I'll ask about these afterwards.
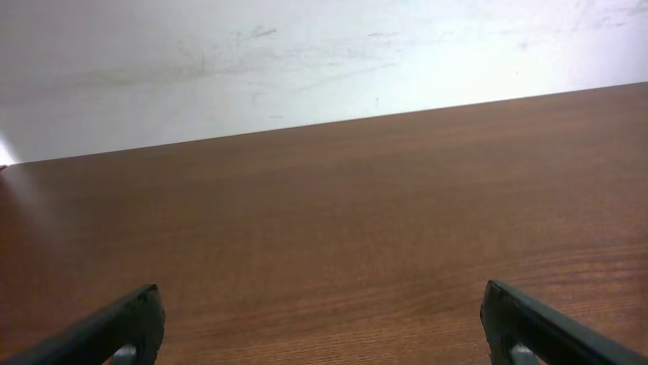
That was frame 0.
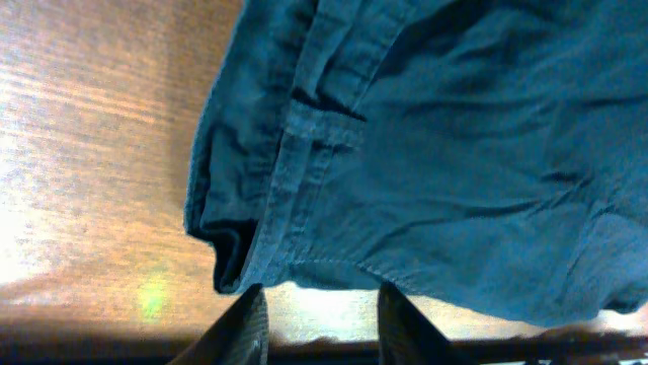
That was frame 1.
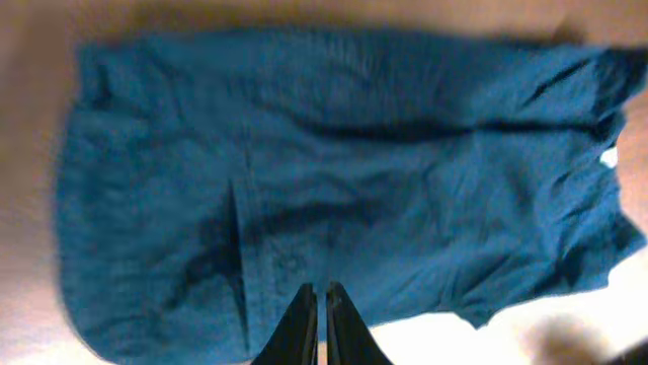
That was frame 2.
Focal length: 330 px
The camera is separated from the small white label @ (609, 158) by 35.6cm.
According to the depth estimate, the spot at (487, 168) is 31.6cm from the camera.
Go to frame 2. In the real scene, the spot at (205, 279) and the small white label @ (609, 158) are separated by 42.8cm, point to point.
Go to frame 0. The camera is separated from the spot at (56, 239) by 41.0cm.
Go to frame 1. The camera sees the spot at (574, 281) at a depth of 29.1cm.
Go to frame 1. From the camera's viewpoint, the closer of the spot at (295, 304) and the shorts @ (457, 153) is the shorts @ (457, 153).
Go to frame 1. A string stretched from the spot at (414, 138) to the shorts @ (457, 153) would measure 2.9cm.
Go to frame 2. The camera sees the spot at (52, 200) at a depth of 21.5cm.
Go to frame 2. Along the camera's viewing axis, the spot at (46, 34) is 20.3cm out.
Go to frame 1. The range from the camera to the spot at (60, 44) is 10.4cm.
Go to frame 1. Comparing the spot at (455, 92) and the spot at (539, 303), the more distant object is the spot at (539, 303).
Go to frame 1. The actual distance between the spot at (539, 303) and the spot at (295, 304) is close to 23.6cm.
